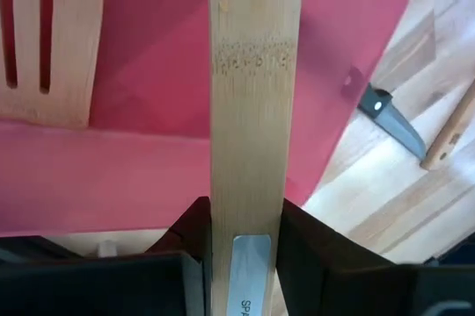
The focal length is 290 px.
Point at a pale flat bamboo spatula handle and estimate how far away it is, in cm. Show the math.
Position in the image: (253, 132)
Edge pixels: (211, 158), (287, 158)
Size in pixels = 287 − 211 = 76 px
Actual size ≈ 2.2 cm
Depth = focal length × actual size ÷ size in pixels = 290 × 2.2 ÷ 76 = 8.4 cm
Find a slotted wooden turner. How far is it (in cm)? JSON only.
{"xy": [28, 61], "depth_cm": 11.6}
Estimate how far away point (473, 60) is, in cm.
23.1
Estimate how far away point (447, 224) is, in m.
0.384
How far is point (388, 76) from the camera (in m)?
0.208
